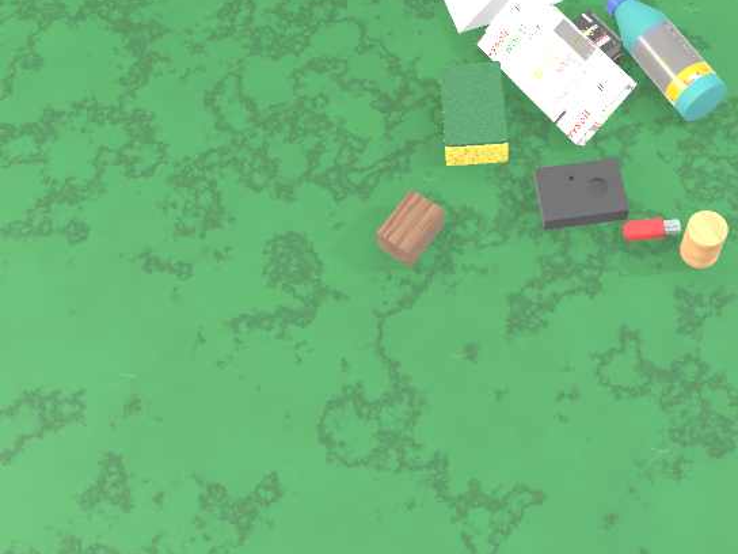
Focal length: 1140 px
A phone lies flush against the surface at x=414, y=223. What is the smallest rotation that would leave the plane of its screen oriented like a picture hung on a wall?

90°

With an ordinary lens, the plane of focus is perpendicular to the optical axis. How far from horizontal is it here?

26°

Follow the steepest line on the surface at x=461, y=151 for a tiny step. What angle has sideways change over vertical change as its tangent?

1°

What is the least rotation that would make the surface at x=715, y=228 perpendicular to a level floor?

90°

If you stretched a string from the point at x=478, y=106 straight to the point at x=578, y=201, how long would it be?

13.2 centimetres

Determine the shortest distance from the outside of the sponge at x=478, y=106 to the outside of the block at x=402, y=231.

5.4 centimetres

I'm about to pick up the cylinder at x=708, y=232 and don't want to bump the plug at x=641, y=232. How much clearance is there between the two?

0.6 centimetres

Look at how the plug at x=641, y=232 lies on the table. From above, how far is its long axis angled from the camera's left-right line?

4°

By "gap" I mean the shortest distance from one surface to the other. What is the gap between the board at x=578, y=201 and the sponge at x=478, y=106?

3.1 centimetres

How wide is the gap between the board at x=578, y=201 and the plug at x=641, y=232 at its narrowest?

0.8 centimetres

